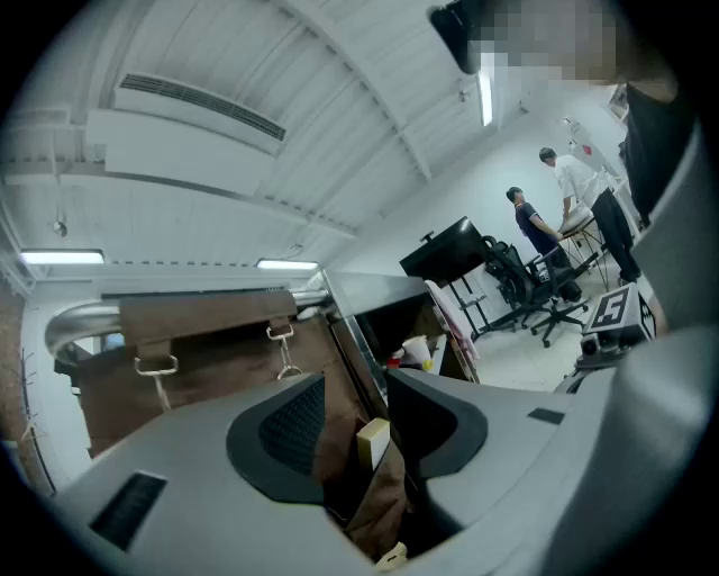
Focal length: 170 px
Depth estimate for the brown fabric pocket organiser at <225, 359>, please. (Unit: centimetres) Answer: 11.5
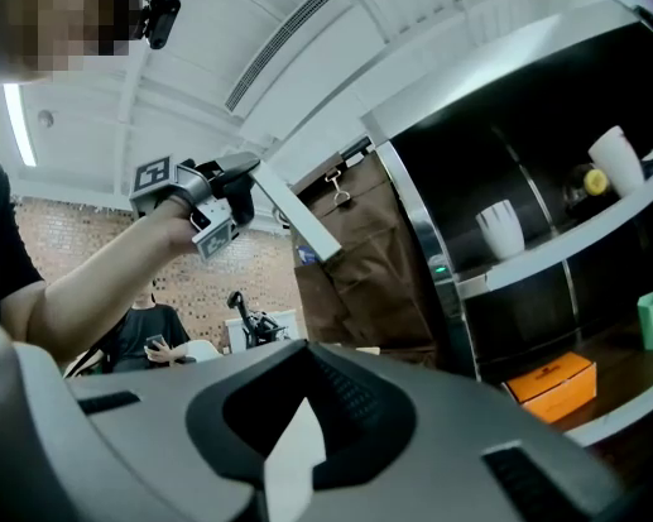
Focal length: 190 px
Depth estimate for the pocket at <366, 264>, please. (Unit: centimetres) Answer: 26.0
